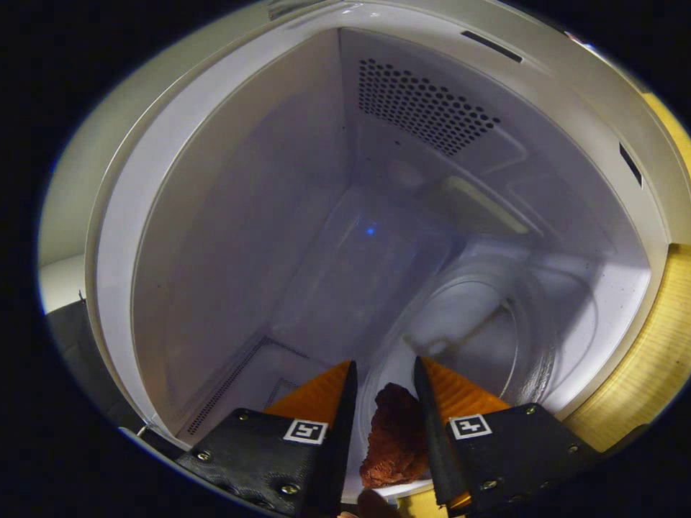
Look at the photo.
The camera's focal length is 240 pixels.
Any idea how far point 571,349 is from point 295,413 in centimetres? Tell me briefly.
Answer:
Straight line: 13.9 cm.
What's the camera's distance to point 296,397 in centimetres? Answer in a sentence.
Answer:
Its depth is about 9.2 cm.
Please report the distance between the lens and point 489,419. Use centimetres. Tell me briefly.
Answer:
About 5.2 cm from the camera.
